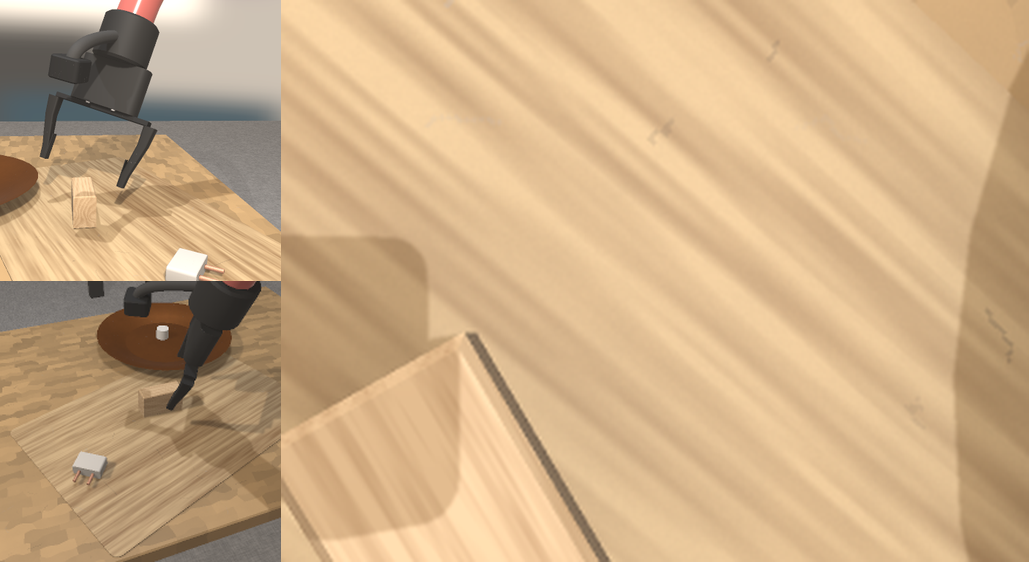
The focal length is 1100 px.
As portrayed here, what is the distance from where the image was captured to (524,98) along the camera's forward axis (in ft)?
0.53

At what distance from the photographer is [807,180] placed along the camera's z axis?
0.17 meters

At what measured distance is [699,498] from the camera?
0.16m

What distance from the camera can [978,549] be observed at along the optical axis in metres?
0.17

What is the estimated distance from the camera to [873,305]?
0.17 meters

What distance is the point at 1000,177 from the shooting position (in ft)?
0.56

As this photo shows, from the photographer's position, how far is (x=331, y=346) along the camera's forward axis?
0.16 meters

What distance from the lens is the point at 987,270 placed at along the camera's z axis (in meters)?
0.17

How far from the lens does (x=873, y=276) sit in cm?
16.8
